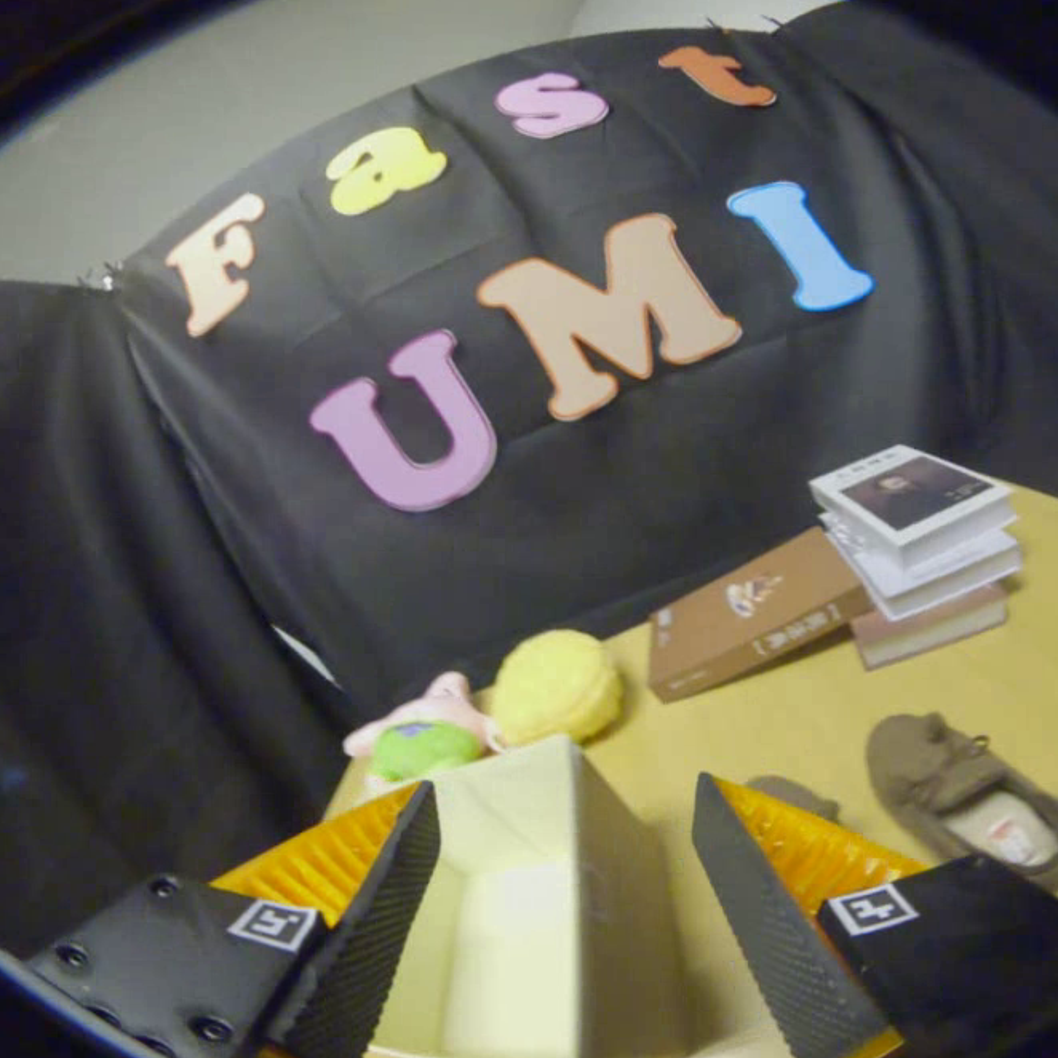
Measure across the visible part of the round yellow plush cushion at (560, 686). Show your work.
Real size ≈ 15.0 cm
Opposite edges: (491, 690), (621, 683)
Size in pixels = √((621 - 491)² + (690 - 683)²) = 130 px
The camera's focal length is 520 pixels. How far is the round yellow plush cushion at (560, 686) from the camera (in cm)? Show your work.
Depth = focal length × real size / size in pixels = 520 × 15.0 / 130 = 60.0 cm
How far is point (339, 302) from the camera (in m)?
0.756
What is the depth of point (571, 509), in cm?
89.6
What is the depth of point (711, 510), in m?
0.877
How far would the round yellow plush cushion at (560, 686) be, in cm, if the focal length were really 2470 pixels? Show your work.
Depth = focal length × real size / size in pixels = 2470 × 15.0 / 130 = 285.0 cm
